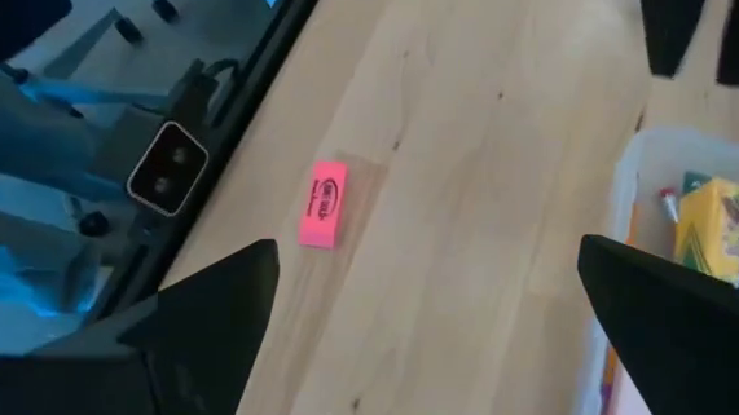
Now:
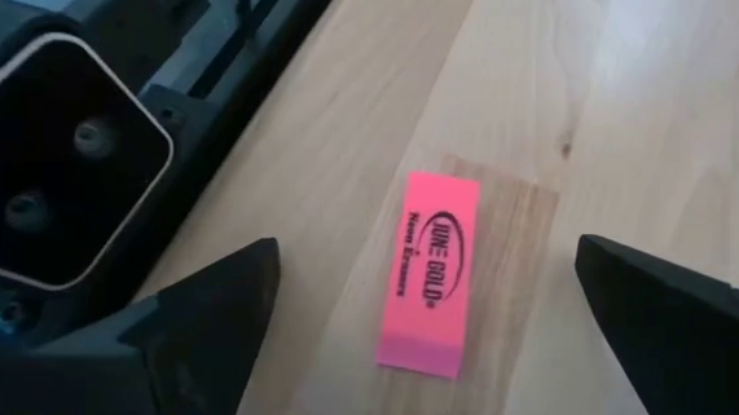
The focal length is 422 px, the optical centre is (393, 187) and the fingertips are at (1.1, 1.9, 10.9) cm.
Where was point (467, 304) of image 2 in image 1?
[337, 218]
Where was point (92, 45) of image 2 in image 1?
[178, 122]
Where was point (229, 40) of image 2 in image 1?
[230, 94]
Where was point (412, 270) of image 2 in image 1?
[314, 205]
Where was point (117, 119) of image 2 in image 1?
[187, 147]
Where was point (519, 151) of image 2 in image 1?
[373, 147]
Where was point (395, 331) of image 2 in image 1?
[306, 230]
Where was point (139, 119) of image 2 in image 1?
[195, 146]
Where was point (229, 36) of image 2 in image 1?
[229, 91]
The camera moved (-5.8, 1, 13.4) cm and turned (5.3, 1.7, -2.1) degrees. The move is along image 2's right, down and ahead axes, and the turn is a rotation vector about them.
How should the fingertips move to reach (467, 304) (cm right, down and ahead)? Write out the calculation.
Match in image 1: (337, 218)
Lens distortion: small
With the camera's turn undone = (337, 218) rotated by (-5.3, -1.7, 2.1) degrees = (322, 256)
Parallax in x = 322 - 467 = -145 px
Pixels from centre = 322 - 393 = -71 px
Depth = (focal length × move right - pixels from centre × move ahead) / parallax = (422 × (-5.8) - (-71) × 13.4) / (-145) = (-2447.6 - (-951.4)) / (-145) = -1496.2 / (-145) = 10.3 cm
Right of the camera = (x - centre x) × depth / focal length = (467 - 393) × 10.3 / 422 = 1.8 cm
Down from the camera = (y - centre y) × depth / focal length = (304 - 187) × 10.3 / 422 = 2.9 cm
Offset = (right, down, depth) - fingertips = (1.8, 2.9, 10.3) - (1.1, 1.9, 10.9) = (0.7, 1.0, -0.6) cm
Would closing now pinch that exact spot? yes
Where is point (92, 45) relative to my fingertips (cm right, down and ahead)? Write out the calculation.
Match in image 1: (178, 122)
Lens distortion: small
With the camera's turn undone = (178, 122) rotated by (-5.3, -1.7, 2.1) degrees = (166, 153)
Parallax in y = 153 - 45 = 108 px
Pixels from centre = 153 - 187 = -34 px
Depth = (focal length × move down - pixels from centre × move ahead) / parallax = (422 × 1 - (-34) × 13.4) / 108 = (422 - (-455.6)) / 108 = 877.6 / 108 = 8.1 cm
Right of the camera = (x - centre x) × depth / focal length = (92 - 393) × 8.1 / 422 = -5.8 cm
Down from the camera = (y - centre y) × depth / focal length = (45 - 187) × 8.1 / 422 = -2.7 cm
Offset = (right, down, depth) - fingertips = (-5.8, -2.7, 8.1) - (1.1, 1.9, 10.9) = (-6.9, -4.6, -2.8) cm
Would closing now pinch that exact spot? no
